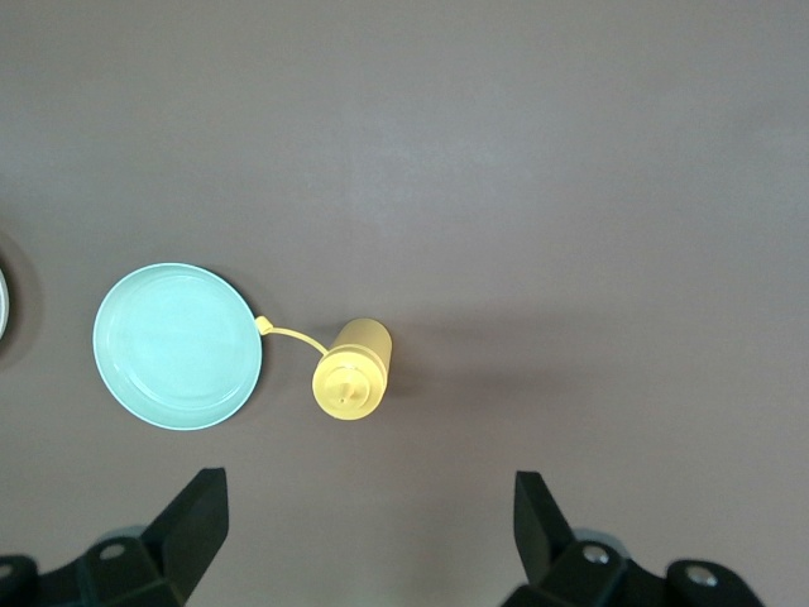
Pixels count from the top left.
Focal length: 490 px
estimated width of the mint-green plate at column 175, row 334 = 19.7 cm
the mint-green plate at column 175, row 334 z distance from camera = 57.7 cm
